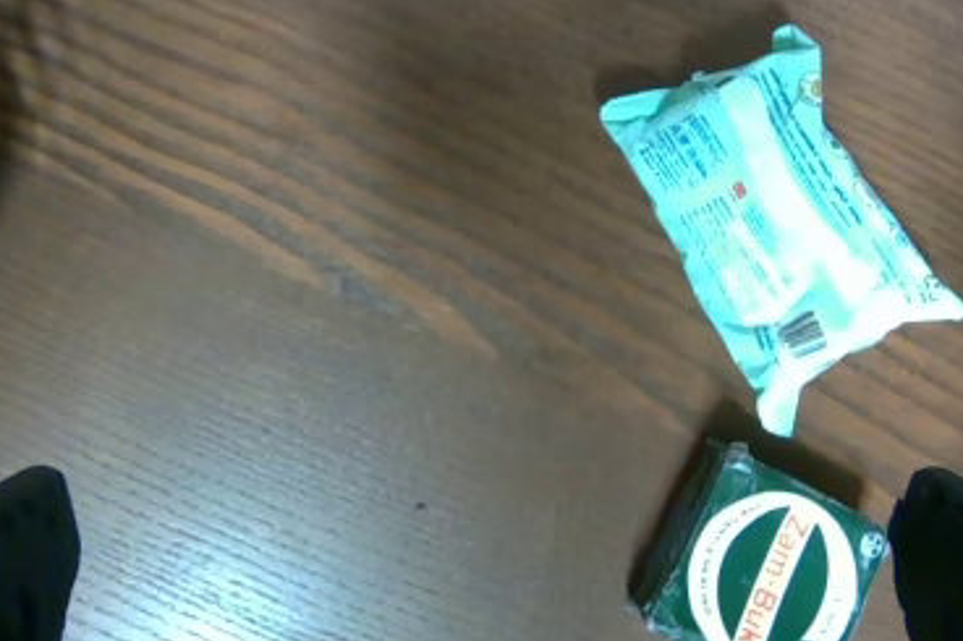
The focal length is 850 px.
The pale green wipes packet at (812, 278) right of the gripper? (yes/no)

Yes.

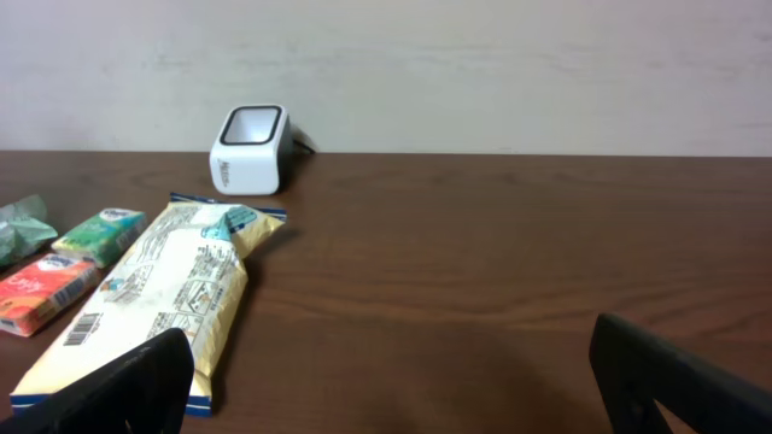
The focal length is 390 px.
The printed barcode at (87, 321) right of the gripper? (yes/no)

No.

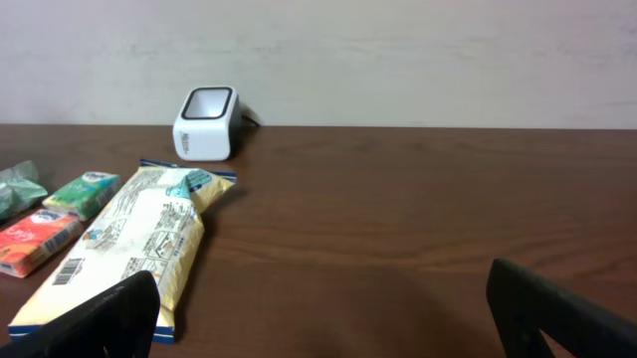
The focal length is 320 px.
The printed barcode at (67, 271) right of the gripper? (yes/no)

No.

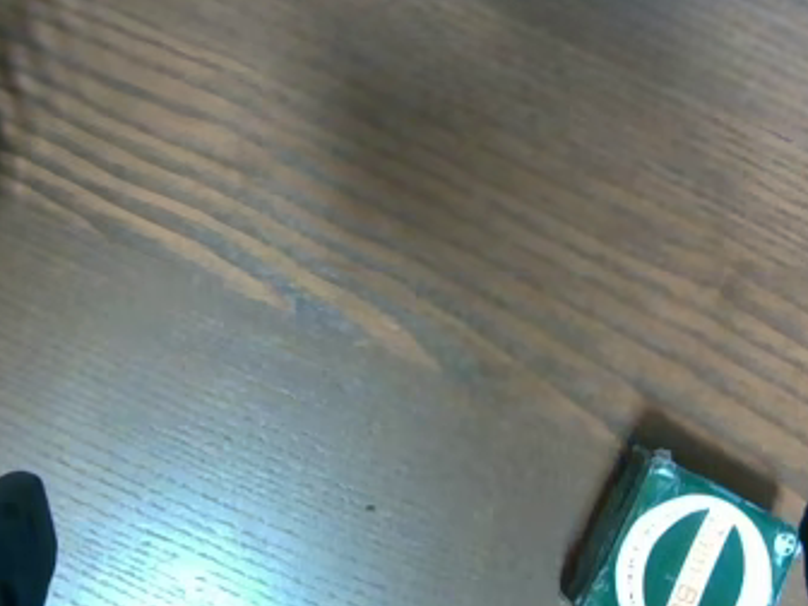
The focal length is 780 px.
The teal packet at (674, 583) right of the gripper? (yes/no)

Yes.

